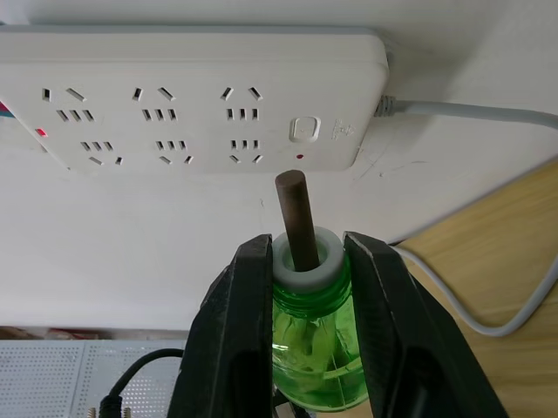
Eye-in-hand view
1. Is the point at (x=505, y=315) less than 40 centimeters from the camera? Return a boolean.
True
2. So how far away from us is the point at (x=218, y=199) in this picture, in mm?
About 313 millimeters from the camera.
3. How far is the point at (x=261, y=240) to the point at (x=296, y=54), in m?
I'd say 0.093 meters.
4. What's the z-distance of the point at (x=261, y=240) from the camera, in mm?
Maybe 90 millimeters.
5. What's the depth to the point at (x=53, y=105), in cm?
That's 15.7 centimeters.
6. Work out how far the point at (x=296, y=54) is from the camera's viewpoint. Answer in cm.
Roughly 14.4 centimeters.
